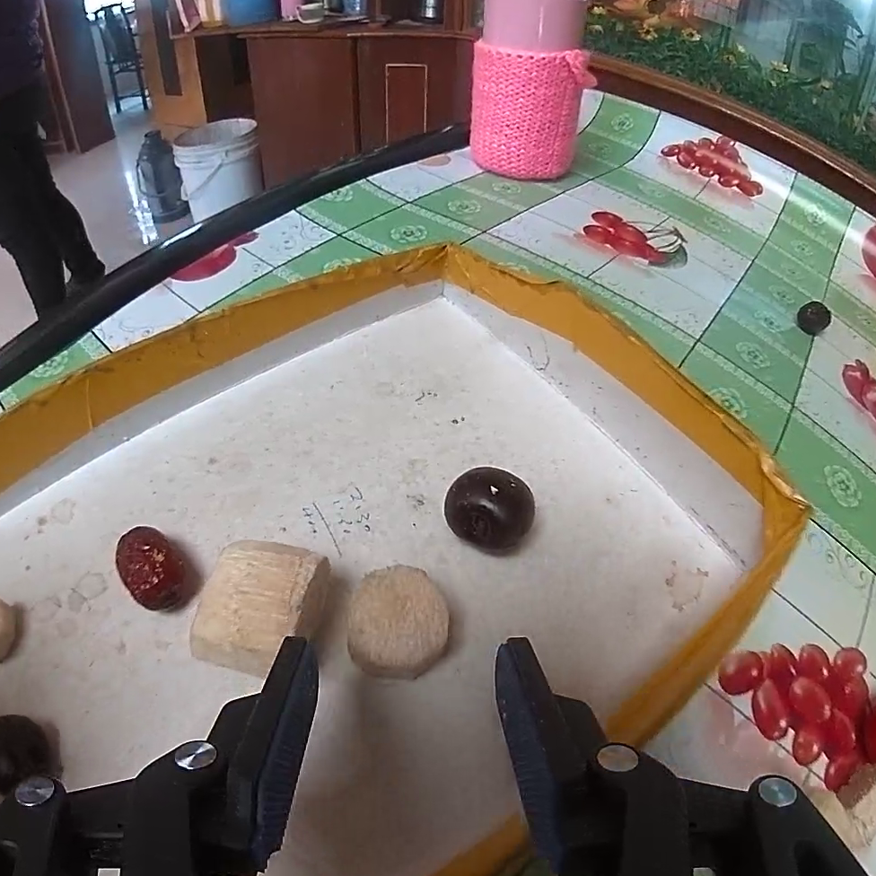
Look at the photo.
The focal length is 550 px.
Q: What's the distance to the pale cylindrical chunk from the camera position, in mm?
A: 131
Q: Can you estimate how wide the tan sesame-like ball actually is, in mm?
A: 29
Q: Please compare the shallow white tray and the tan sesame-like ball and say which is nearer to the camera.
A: tan sesame-like ball
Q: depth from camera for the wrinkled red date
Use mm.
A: 152
